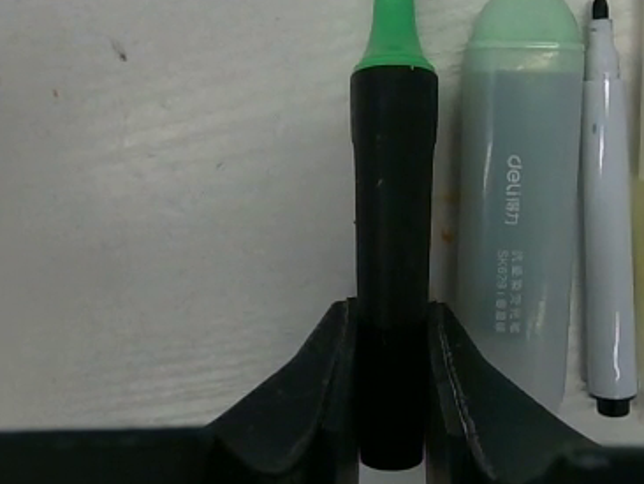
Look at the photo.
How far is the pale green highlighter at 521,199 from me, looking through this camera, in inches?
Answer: 5.3
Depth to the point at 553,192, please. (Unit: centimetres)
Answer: 13.2
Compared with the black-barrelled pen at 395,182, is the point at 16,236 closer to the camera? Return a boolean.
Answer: false
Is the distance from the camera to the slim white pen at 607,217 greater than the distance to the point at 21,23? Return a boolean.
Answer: false
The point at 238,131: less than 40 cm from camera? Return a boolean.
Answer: true
